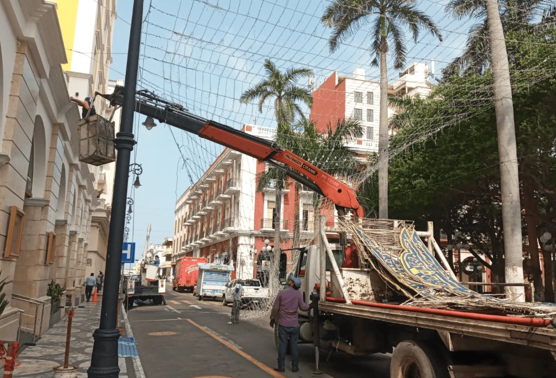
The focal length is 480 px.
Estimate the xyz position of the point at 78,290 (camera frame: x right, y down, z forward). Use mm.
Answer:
(-10324, 5265, 25201)

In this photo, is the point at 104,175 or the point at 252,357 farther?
the point at 104,175

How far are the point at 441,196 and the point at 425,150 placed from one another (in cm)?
336

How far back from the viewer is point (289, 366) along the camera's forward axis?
10264 mm

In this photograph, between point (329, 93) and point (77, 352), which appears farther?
point (329, 93)

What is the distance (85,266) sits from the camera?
105 ft

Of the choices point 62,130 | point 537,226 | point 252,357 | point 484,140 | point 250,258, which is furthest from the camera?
point 250,258

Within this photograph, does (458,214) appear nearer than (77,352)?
No

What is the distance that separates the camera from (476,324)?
528 centimetres

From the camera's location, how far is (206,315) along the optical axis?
2210 centimetres

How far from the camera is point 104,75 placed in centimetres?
2998

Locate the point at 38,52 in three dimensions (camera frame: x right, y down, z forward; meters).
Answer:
(-5.35, -3.07, 10.86)

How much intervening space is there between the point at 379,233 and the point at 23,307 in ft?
32.3

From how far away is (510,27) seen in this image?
77.4 feet

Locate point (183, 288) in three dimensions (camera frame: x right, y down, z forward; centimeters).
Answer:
(-914, 962, 4708)

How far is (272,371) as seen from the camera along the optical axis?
9.68m

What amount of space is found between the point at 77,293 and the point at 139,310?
3.17m

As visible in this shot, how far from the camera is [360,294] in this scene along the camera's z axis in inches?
368

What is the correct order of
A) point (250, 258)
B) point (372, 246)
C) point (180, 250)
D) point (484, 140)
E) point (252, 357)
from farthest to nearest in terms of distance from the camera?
point (180, 250), point (250, 258), point (484, 140), point (252, 357), point (372, 246)

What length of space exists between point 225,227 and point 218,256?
3.14 metres

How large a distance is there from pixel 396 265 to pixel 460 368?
3.20 meters

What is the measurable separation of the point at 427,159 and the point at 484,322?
19608 millimetres

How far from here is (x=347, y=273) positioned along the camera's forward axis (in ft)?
30.5
